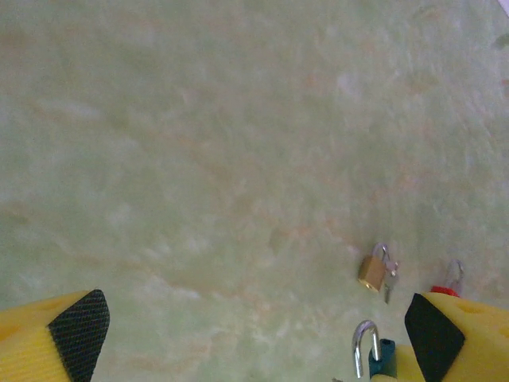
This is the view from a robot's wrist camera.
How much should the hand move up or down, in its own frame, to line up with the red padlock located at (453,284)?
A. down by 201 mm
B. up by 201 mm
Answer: A.
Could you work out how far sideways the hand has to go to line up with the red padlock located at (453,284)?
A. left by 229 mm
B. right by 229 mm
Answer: B.
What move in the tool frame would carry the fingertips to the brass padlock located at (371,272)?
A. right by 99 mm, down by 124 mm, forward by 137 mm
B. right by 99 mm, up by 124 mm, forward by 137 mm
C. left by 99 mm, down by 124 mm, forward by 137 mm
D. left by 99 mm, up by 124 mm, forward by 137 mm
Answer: A.
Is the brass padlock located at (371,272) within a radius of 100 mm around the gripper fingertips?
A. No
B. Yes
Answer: A.
